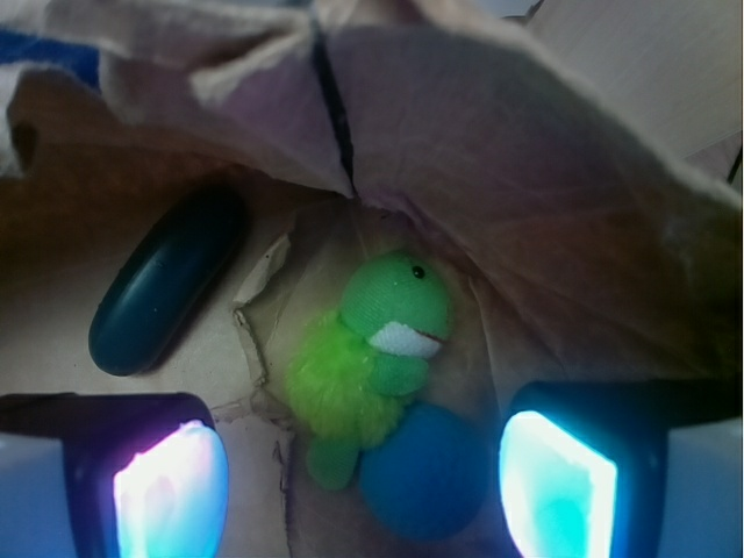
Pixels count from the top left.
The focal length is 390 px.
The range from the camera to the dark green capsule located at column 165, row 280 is 0.121 m.
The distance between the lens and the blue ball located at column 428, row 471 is 0.109 m.
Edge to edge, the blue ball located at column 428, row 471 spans 0.041 m.
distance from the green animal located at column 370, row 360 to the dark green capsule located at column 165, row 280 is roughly 0.070 m
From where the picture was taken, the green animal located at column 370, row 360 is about 0.107 m away.
